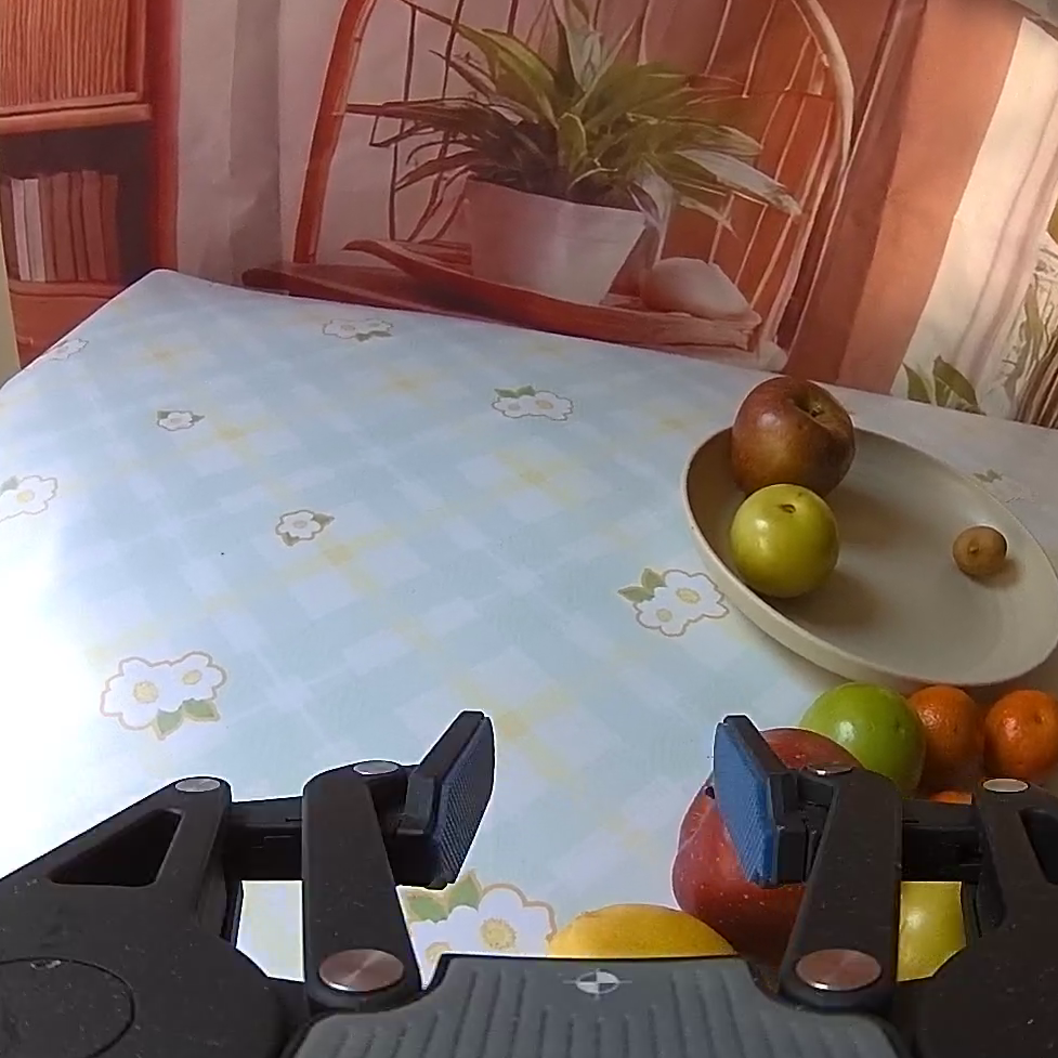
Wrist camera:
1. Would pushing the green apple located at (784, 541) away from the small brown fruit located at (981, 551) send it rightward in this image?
no
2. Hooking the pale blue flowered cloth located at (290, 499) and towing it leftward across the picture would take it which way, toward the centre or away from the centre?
away from the centre
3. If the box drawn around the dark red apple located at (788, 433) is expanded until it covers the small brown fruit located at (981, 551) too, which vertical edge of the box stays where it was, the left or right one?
left
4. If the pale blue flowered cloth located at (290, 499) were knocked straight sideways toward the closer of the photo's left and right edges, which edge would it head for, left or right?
left
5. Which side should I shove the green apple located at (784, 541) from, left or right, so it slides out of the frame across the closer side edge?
left
